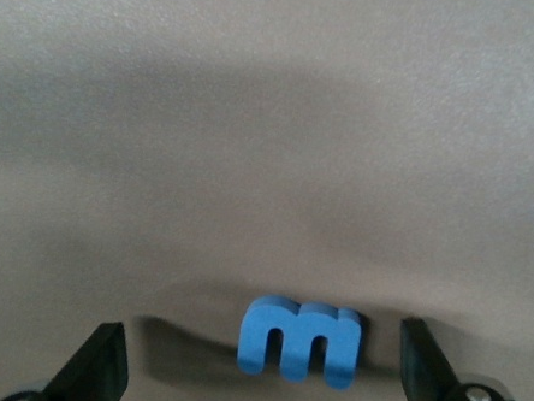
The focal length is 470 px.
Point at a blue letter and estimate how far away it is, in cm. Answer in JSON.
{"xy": [304, 323], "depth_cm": 14.2}
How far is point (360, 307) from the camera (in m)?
0.147
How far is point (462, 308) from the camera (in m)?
0.144
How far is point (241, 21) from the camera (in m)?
0.139
